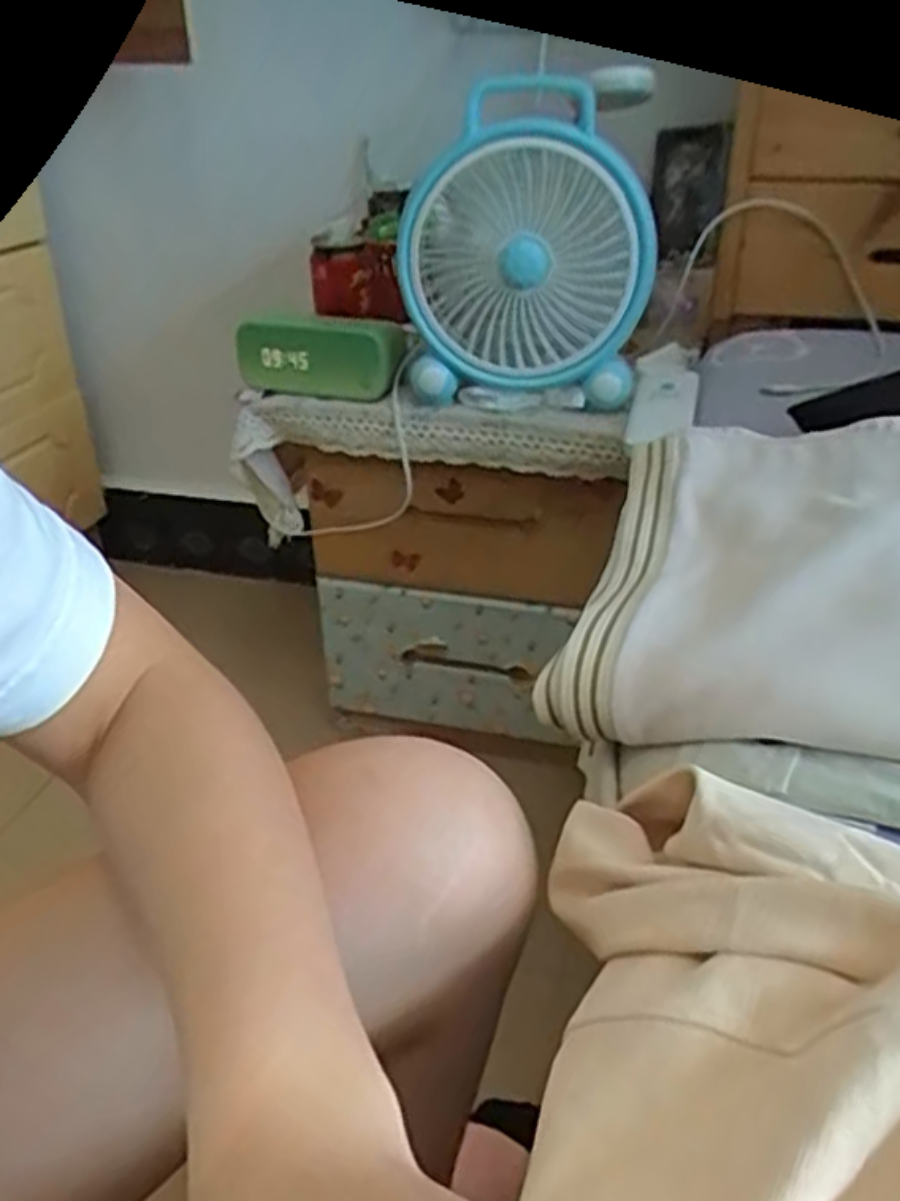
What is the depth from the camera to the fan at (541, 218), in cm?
76.7
